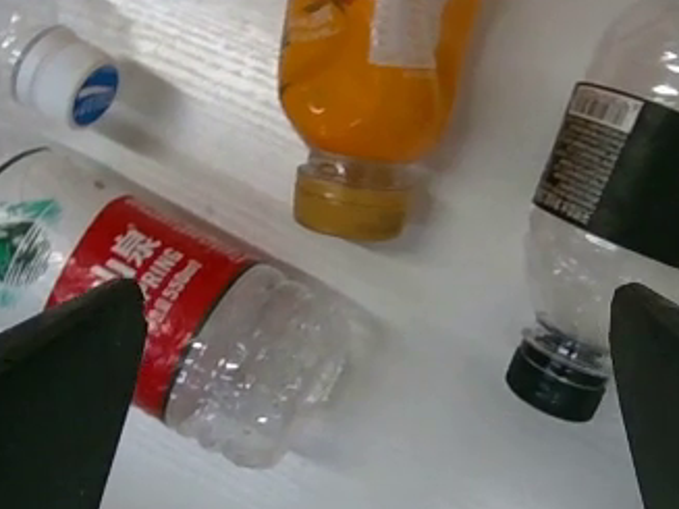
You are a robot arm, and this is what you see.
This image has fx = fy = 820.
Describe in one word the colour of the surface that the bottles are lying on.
white
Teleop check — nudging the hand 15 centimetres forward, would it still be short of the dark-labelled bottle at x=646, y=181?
No.
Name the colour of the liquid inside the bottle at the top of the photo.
orange
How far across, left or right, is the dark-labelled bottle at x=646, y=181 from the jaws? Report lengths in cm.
7.5 centimetres right.
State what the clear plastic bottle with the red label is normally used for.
holding drinking water
